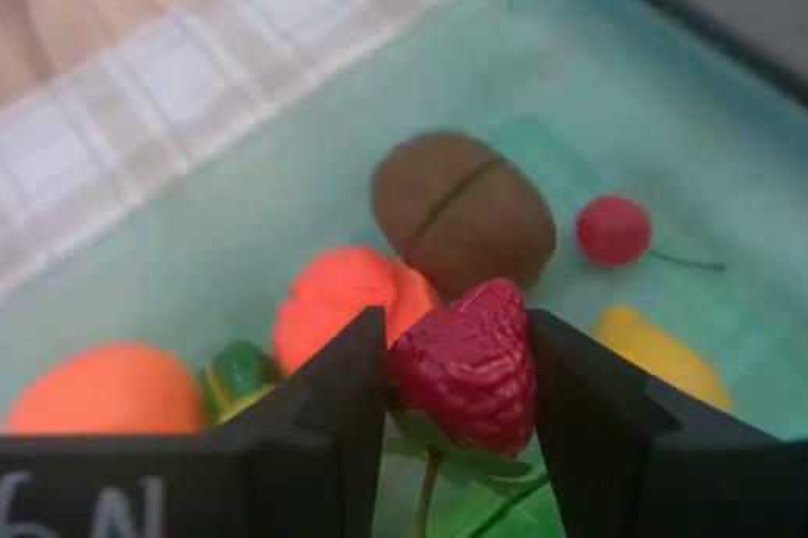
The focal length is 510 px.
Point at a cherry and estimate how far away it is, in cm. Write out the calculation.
Pixel: (612, 229)
Edge pixels: (576, 232), (651, 232)
Size in pixels = 651 - 576 = 75 px
Actual size: about 2.5 cm
Distance from the camera = focal length * actual size / size in pixels = 510 * 2.5 / 75 = 17.0 cm
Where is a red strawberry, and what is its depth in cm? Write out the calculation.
Pixel: (458, 364)
Edge pixels: (453, 302), (471, 444)
Size in pixels = sqrt((471 - 453)^2 + (444 - 302)^2) = 143 px
Actual size: about 2.8 cm
Distance from the camera = focal length * actual size / size in pixels = 510 * 2.8 / 143 = 10.0 cm
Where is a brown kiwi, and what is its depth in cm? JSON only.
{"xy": [463, 210], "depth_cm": 15.4}
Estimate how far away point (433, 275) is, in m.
0.159
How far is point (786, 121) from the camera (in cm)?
20.6
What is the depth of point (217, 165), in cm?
23.1
